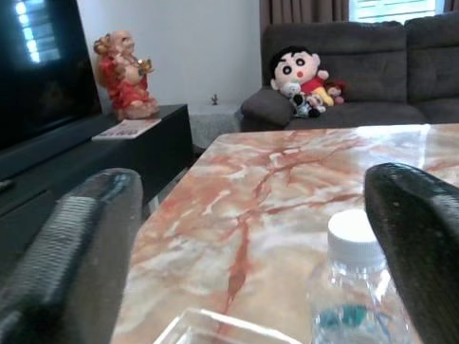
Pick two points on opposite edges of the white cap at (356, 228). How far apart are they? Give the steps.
Actual size ≈ 3.0 cm
Opposite edges: (356, 209), (356, 265)
Apparent size = 265 − 209 = 56 px
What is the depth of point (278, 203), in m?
0.53
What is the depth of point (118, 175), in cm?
9.1
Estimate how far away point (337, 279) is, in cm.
19.7
